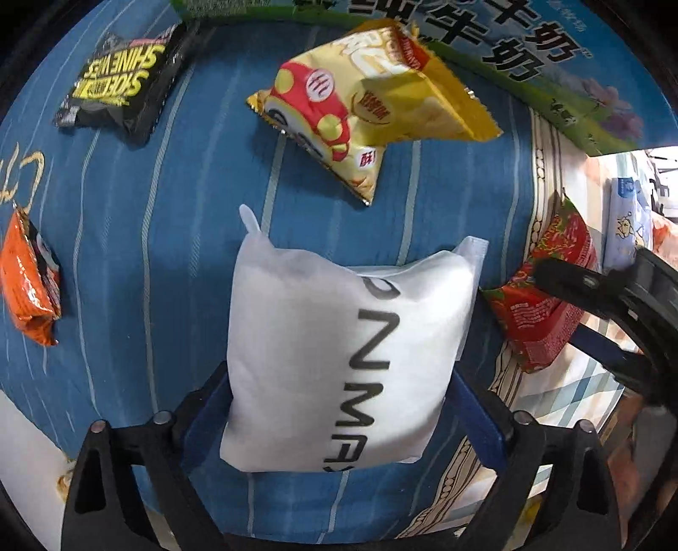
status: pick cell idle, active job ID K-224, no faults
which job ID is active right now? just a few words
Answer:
Job K-224
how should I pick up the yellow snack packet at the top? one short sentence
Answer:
Pinch it lightly by a sealed end so the contents don't get crushed.
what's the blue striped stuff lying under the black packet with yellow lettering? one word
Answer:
Fabric
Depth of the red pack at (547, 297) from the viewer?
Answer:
107 mm
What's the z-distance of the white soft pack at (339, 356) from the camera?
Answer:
77 mm
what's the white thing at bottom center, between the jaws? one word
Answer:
Bag
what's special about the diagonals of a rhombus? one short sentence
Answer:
They bisect each other at right angles.
